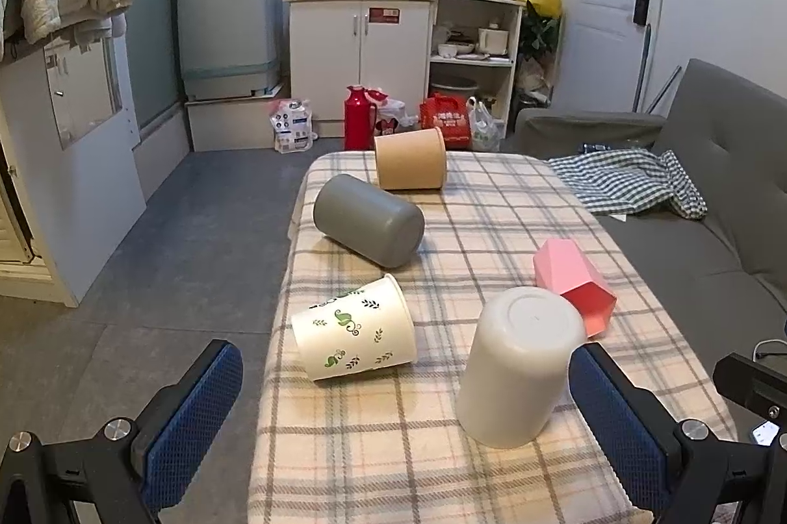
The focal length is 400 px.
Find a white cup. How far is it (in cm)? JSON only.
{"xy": [362, 330], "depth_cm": 26.9}
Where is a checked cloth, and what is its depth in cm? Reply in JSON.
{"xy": [370, 491], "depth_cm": 21.9}
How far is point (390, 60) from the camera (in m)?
1.894
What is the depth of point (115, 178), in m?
1.182
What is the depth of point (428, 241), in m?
0.457
